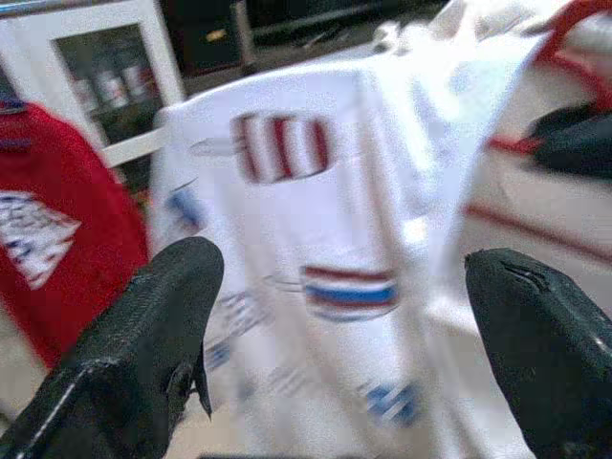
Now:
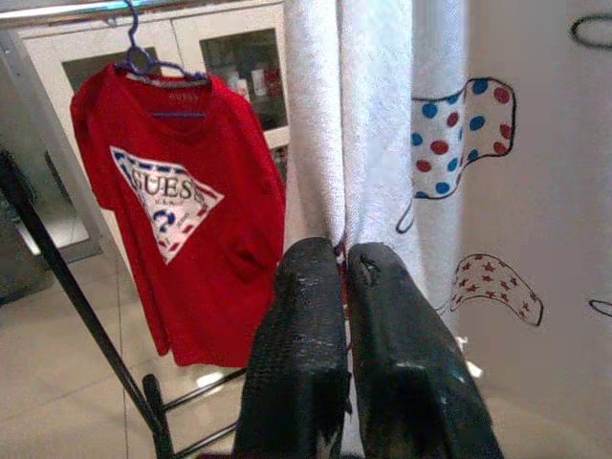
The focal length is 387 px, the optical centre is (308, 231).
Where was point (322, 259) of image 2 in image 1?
on the gripper
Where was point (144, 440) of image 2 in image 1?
out of view
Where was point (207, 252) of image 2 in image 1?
[76, 279]
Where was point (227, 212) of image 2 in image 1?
[85, 238]
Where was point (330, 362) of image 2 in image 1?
on the gripper
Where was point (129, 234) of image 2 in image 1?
out of view
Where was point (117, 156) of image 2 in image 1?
out of view
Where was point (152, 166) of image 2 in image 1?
out of view
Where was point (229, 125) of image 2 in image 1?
[64, 154]
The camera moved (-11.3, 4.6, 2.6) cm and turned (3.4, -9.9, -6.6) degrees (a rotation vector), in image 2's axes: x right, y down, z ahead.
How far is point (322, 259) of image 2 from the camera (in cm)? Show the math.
Match in image 1: it moves with the camera, so can't triangulate
Depth: about 8.1 cm
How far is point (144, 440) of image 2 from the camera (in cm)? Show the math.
Match in image 1: out of view, so can't triangulate
Depth: about 91.8 cm
